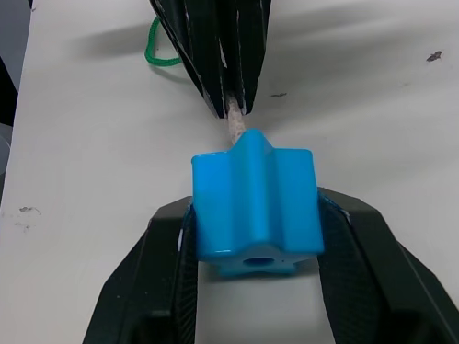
1. How far apart are pixel (178, 134) and the sky blue block at (256, 210) in real space, point to point? Roughly is fine. Reply in plain English.
My estimate is 5 centimetres.
2. More than 4 centimetres between the camera and the sky blue block at (256, 210)?
Yes.
3. Report the depth value at pixel (27, 325). Roughly is fine. Reply in plain English.
Close to 9 centimetres.
